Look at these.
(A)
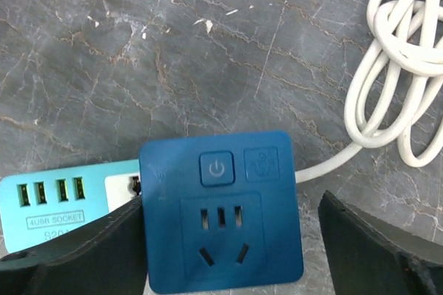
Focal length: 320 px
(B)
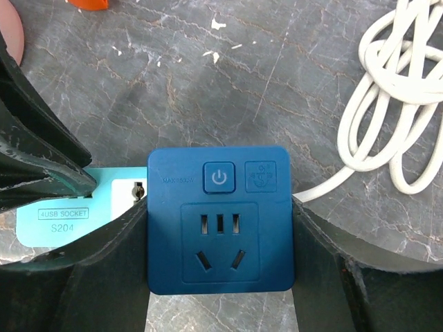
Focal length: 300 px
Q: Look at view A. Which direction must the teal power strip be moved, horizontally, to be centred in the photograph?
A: Right
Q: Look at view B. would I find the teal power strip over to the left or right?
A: Left
